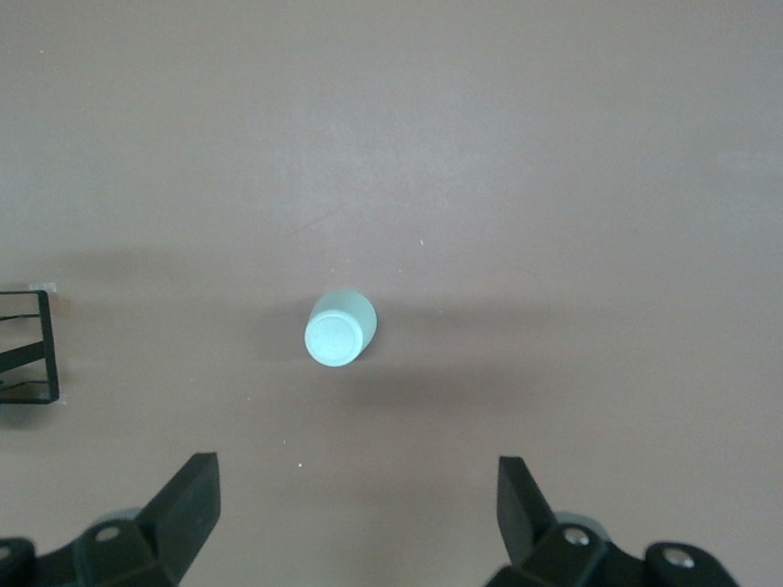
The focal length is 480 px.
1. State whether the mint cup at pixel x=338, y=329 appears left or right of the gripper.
From what I can see, left.
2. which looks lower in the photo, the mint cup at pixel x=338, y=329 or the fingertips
The fingertips are lower in the photo.
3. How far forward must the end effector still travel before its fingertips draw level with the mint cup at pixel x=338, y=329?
29.0 cm from the fingertips.
